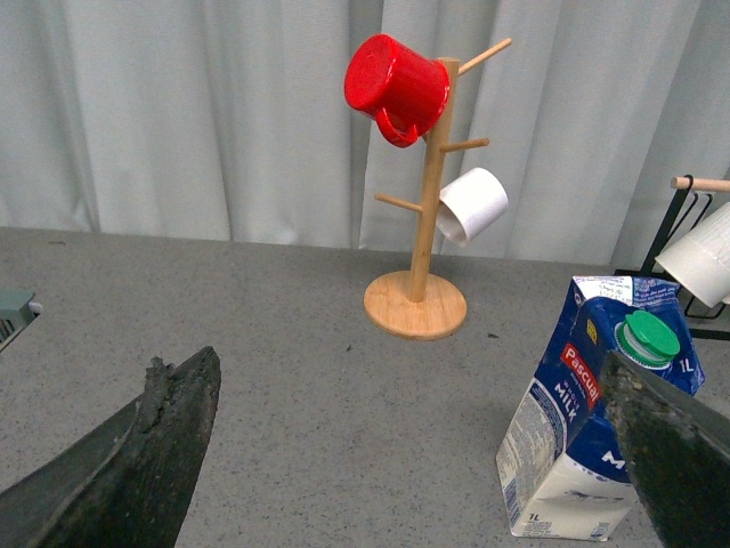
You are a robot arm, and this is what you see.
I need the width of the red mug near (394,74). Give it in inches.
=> 3.6in
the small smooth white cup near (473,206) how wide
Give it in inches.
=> 2.5in
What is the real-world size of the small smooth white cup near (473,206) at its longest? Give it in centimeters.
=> 8.9cm
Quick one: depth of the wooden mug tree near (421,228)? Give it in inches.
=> 20.2in
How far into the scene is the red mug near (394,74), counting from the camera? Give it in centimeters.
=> 37.0cm
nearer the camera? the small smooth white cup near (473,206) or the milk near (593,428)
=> the milk
